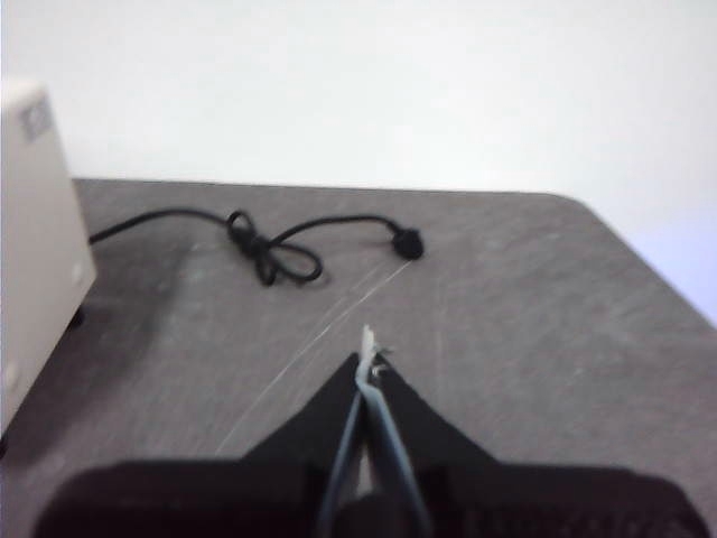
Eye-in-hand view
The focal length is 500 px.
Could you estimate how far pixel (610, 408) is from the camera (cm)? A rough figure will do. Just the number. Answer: 41
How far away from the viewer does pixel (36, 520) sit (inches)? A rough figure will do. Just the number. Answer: 12
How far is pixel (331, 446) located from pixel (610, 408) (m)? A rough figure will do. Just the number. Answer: 0.40
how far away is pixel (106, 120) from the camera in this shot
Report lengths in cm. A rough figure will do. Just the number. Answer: 70
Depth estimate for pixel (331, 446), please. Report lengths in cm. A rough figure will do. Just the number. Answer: 8
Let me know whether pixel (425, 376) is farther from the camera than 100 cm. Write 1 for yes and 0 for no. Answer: 0
